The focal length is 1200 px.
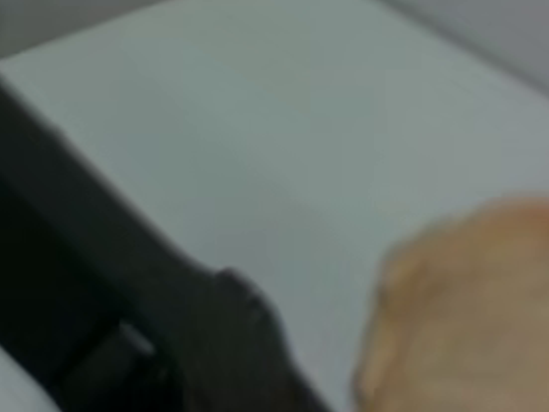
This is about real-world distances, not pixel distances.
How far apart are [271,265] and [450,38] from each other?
21.0 cm

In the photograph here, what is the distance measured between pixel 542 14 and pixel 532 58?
29 mm

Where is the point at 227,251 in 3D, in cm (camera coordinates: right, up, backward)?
(-2.1, -2.0, -53.3)

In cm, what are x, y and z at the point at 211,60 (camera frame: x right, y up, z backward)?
(-3.5, 8.1, -66.9)

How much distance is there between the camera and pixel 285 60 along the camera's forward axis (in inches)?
26.12

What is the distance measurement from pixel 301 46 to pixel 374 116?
0.282 feet

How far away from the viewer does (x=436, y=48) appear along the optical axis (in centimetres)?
65.9

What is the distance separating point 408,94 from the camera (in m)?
0.62

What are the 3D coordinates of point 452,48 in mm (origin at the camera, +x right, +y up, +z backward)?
(97, 85, -657)

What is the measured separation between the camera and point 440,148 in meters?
0.58

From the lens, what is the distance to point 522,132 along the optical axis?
1.923 feet

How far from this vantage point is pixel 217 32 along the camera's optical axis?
2.277ft

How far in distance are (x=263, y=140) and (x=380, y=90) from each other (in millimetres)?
73

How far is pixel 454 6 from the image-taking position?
651 mm

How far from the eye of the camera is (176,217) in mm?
556

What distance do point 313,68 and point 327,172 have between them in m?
0.10

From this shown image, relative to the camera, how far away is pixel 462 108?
60.9 centimetres
